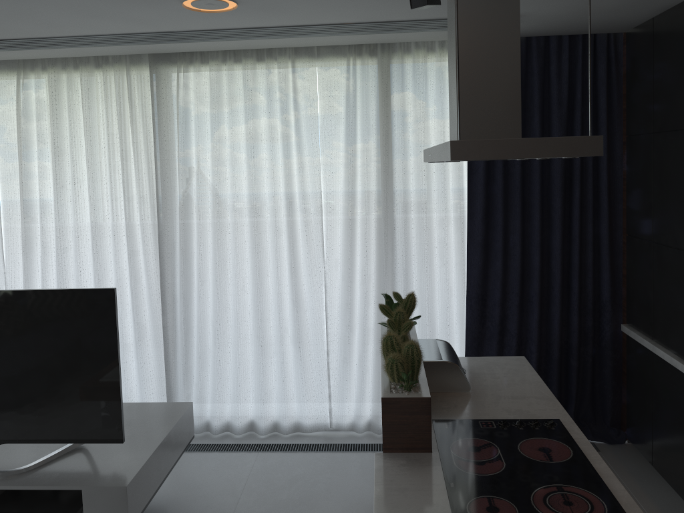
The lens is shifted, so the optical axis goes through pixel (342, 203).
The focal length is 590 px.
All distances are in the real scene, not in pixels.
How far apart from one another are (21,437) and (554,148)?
2584 mm

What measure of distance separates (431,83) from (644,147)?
1.31 metres

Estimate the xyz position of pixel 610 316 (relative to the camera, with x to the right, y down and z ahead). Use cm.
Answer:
(169, 71, 371)

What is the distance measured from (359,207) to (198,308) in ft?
4.14

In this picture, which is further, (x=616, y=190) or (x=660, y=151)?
(x=616, y=190)

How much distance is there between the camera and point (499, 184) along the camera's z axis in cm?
369

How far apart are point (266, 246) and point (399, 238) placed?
0.88m

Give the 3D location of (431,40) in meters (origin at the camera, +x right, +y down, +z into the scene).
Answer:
(0.55, -1.01, 3.64)

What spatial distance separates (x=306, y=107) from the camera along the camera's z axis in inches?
150

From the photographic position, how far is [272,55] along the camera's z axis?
12.5 feet

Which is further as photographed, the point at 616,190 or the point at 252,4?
the point at 616,190

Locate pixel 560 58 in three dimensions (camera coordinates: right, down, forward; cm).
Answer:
(134, -90, 364)

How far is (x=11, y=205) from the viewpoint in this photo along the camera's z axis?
13.2 feet

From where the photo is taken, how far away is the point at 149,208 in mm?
3971

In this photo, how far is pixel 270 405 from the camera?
3967 millimetres

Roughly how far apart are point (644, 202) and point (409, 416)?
2.09 meters

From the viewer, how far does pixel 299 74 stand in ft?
12.5

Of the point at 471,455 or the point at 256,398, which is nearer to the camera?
the point at 471,455

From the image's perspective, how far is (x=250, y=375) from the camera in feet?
13.1

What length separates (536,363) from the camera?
3728 millimetres

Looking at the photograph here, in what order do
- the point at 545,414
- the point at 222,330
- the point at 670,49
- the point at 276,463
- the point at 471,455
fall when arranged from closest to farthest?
the point at 471,455, the point at 545,414, the point at 670,49, the point at 276,463, the point at 222,330

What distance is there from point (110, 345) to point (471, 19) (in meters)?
2.06

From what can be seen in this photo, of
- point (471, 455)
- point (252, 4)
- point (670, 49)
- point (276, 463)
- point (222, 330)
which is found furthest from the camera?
point (222, 330)
